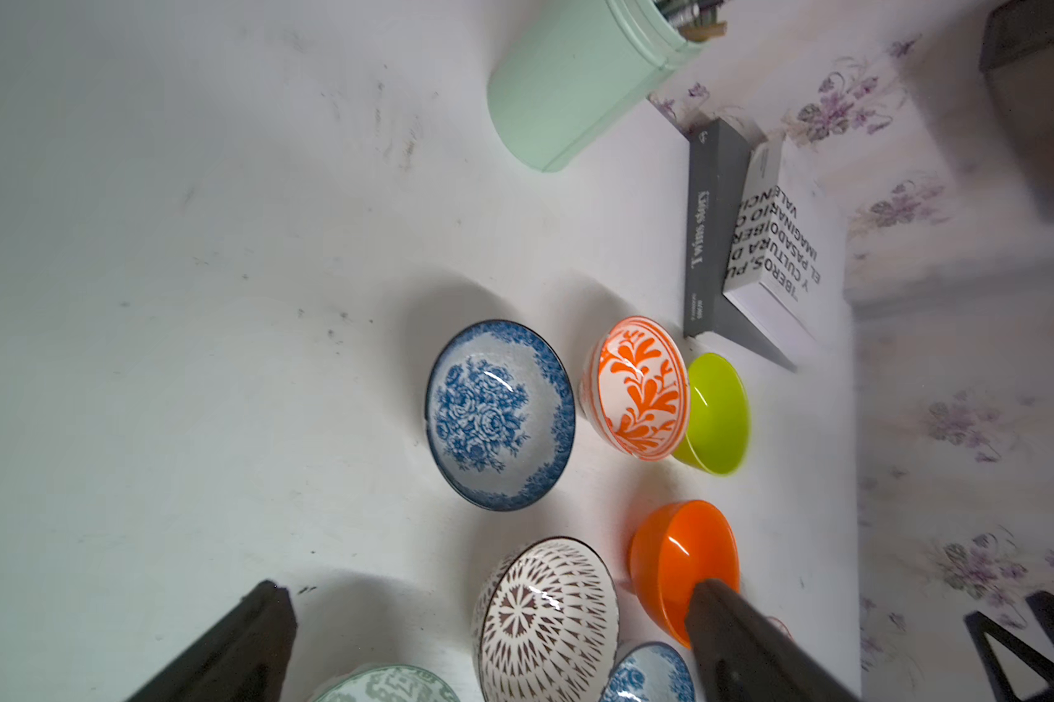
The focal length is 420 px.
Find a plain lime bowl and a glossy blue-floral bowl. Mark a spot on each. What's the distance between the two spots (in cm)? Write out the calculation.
Plain lime bowl: at (713, 449), depth ≈ 43.7 cm
Glossy blue-floral bowl: at (498, 415), depth ≈ 32.6 cm
Offset across the image ≈ 23.1 cm
Depth offset = 43.7 − 32.6 = 11.1 cm
Straight-line distance = √(offset across the image² + depth offset²) = √(23.1² + 11.1²) = 25.6 cm
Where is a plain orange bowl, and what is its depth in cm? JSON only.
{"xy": [684, 541], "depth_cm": 39.6}
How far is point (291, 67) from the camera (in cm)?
29.4
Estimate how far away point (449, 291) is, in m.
0.333
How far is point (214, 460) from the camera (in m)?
0.239
